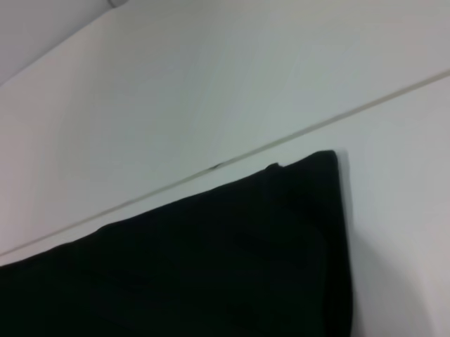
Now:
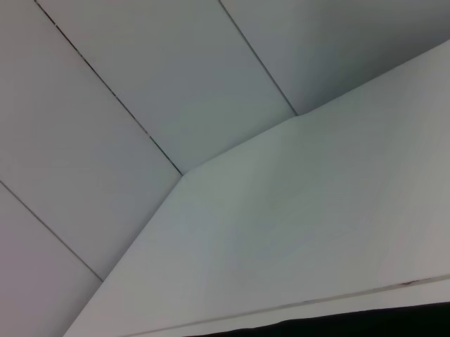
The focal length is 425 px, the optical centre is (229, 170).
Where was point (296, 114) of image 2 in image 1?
[113, 5]
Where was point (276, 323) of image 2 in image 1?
[95, 231]
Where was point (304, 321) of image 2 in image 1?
[122, 223]
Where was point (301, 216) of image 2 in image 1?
[119, 118]
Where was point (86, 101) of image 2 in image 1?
out of view
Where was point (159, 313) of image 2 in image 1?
out of view
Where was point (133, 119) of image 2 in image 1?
out of view
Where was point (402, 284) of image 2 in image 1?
[210, 168]
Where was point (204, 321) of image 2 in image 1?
[22, 246]
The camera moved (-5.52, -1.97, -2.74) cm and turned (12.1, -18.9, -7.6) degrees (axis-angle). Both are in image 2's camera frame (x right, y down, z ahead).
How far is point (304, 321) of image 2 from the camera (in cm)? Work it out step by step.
Same point in image 1: (122, 223)
Lens distortion: small
With the camera's turn undone = (122, 223) rotated by (-12.1, 18.9, 7.6) degrees = (251, 310)
Shift in x = 251 - 304 = -53 px
Pixels from centre = 251 - 229 = 22 px
Depth = (focal length · move right - pixels from centre · move ahead) / shift = (425 · (-5.52) - 22 · (-2.74)) / (-53) = (-2346 - (-60.28)) / (-53) = -2285.72 / (-53) = 43.1 cm
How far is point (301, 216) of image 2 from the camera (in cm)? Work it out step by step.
Same point in image 1: (119, 118)
Lens distortion: small
With the camera's turn undone = (119, 118) rotated by (-12.1, 18.9, 7.6) degrees = (264, 204)
Shift in x = 264 - 301 = -37 px
Pixels from centre = 264 - 229 = 35 px
Depth = (focal length · move right - pixels from centre · move ahead) / shift = (425 · (-5.52) - 35 · (-2.74)) / (-37) = (-2346 - (-95.9)) / (-37) = -2250.1 / (-37) = 60.8 cm
